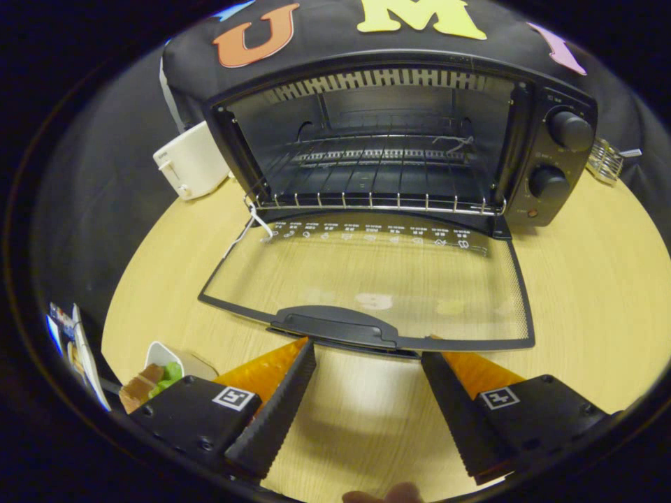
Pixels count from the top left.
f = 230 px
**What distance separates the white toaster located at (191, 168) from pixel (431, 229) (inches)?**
16.6 inches

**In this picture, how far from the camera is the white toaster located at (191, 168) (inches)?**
13.0 inches

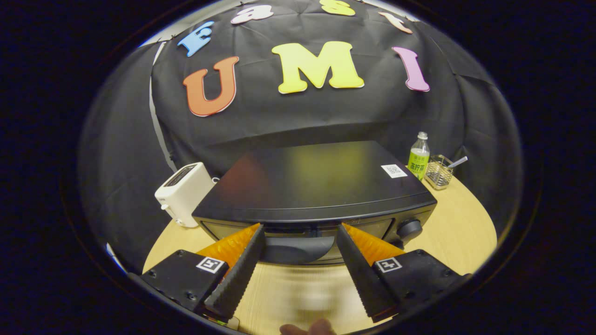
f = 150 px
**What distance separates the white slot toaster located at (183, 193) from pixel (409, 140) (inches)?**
37.1 inches

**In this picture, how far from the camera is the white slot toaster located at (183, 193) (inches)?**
12.3 inches

